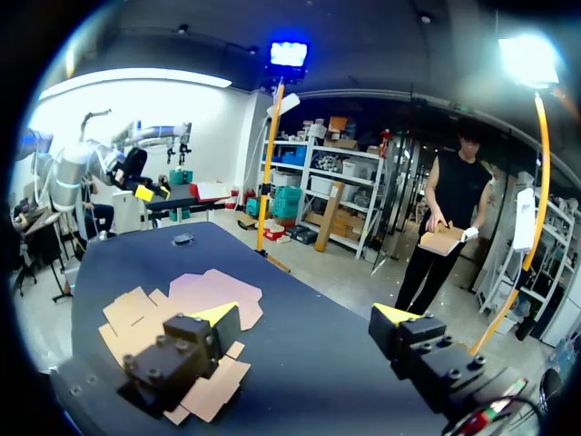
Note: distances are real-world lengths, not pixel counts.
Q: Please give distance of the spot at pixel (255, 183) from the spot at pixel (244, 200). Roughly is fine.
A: The distance is about 41 cm.
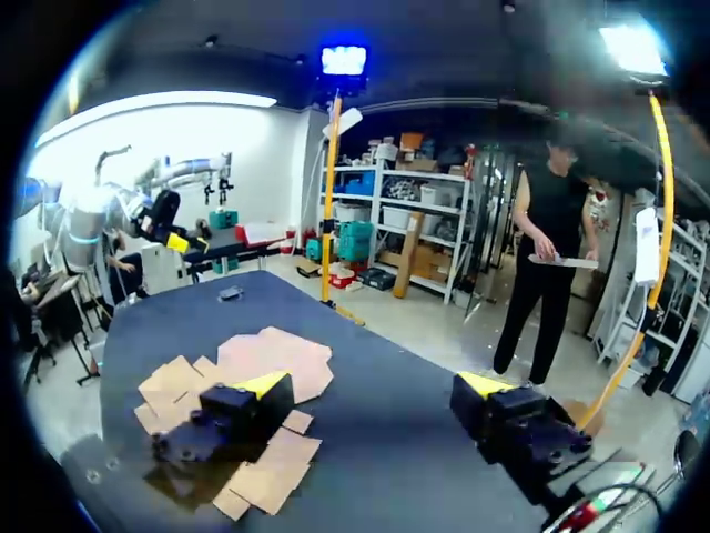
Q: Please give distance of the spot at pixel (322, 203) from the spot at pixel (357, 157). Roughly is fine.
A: The distance is about 98 cm.
